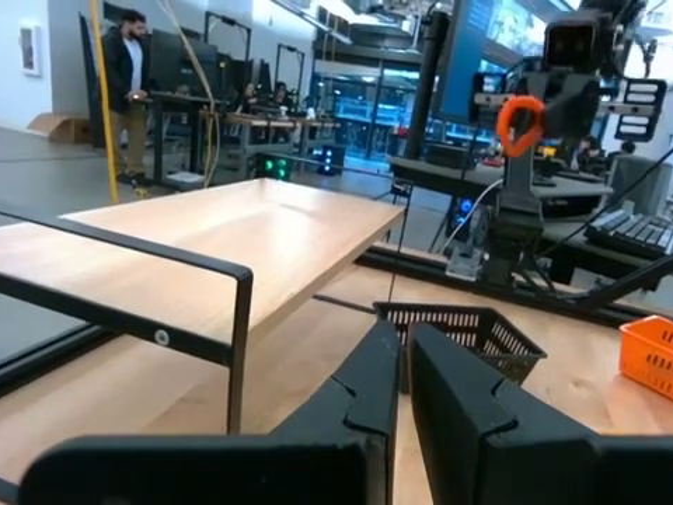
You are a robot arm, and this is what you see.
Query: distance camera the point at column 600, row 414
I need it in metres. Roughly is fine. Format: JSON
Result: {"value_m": 0.45}
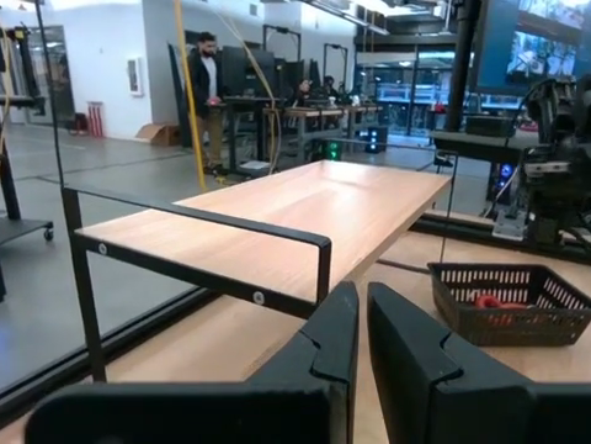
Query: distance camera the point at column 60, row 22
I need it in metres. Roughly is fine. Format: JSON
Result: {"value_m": 5.16}
